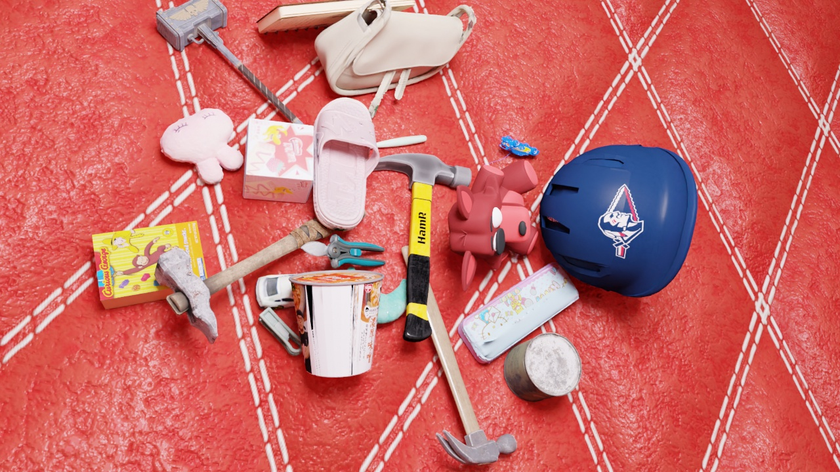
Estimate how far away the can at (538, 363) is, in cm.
88.3
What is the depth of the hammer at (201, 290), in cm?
82.0
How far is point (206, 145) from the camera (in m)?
0.848
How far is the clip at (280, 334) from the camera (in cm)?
81.3
